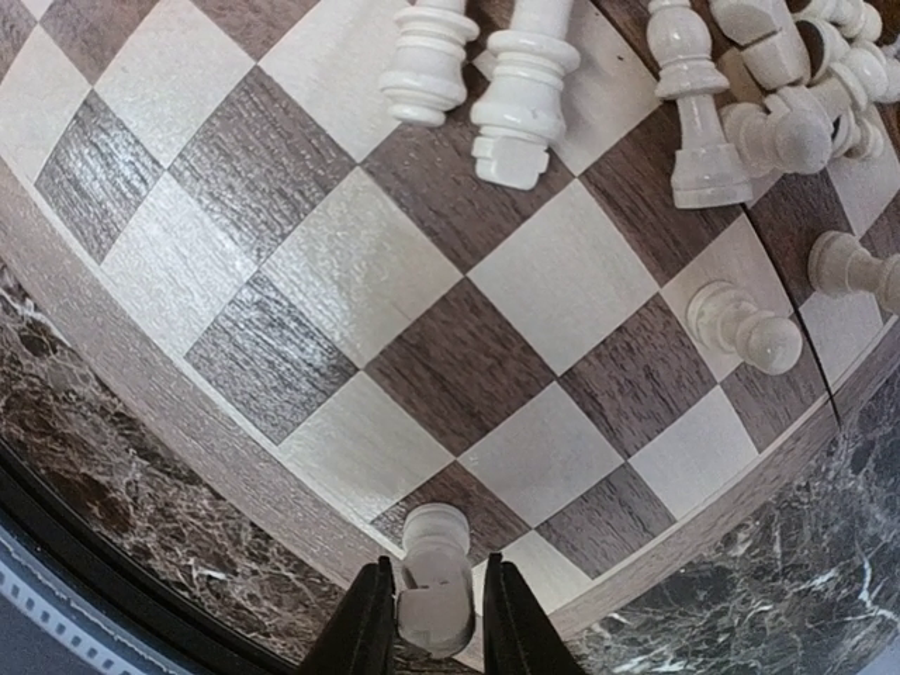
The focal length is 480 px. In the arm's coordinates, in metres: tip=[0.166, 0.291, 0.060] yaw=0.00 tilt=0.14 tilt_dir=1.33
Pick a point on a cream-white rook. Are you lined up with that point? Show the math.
Cream-white rook: at (516, 116)
Going straight down, the gripper lands at: (438, 583)
Offset right in the picture ≈ 0.013 m
Offset up in the picture ≈ 0.090 m
Picture right, in the arm's axes = (cos(yaw), sin(yaw)) = (cos(0.00), sin(0.00)) = (1.000, 0.000)
Picture up, in the arm's axes = (-sin(yaw), cos(yaw)) = (0.000, 1.000)
Move = offset right × picture right + offset up × picture up = 0.013 × (1.000, 0.000) + 0.090 × (0.000, 1.000) = (0.013, 0.090) m
Goal = tip + move = (0.166, 0.291) + (0.013, 0.090) = (0.179, 0.381) m
Length of the move = √(0.013² + 0.090²) = 0.091 m
Lined up (within 0.02 m)? 0.091 ≥ 0.02, so no
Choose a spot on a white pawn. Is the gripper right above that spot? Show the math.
White pawn: at (726, 322)
Going straight down, the gripper lands at: (438, 583)
Offset right in the picture ≈ 0.061 m
Offset up in the picture ≈ 0.053 m
Picture right, in the arm's axes = (cos(yaw), sin(yaw)) = (cos(0.00), sin(0.00)) = (1.000, 0.000)
Picture up, in the arm's axes = (-sin(yaw), cos(yaw)) = (0.000, 1.000)
Move = offset right × picture right + offset up × picture up = 0.061 × (1.000, 0.000) + 0.053 × (0.000, 1.000) = (0.061, 0.053) m
Goal = tip + move = (0.166, 0.291) + (0.061, 0.053) = (0.227, 0.344) m
Length of the move = √(0.061² + 0.053²) = 0.081 m
Lined up (within 0.02 m)? 0.081 ≥ 0.02, so no
